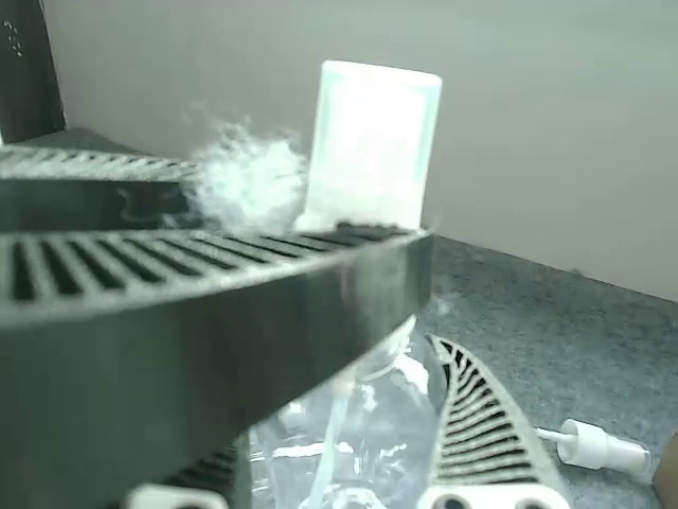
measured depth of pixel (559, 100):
40.1 cm.
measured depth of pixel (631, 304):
40.9 cm.
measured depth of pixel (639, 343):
36.4 cm.
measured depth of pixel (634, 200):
40.5 cm.
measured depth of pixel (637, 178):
39.8 cm.
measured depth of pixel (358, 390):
9.7 cm.
